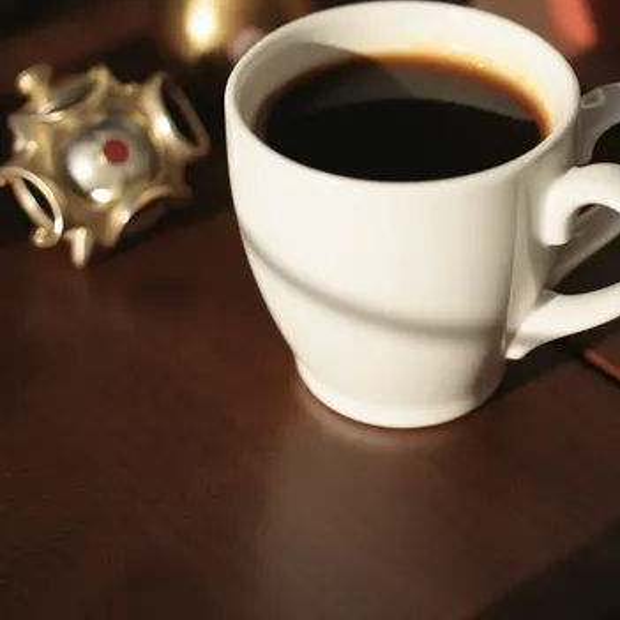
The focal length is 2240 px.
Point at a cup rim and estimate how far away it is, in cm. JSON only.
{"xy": [401, 184], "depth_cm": 56.8}
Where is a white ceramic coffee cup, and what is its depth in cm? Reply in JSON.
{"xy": [440, 241], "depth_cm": 57.7}
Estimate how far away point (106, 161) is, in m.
0.685
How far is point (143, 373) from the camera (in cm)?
64.5
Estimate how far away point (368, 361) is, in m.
0.603
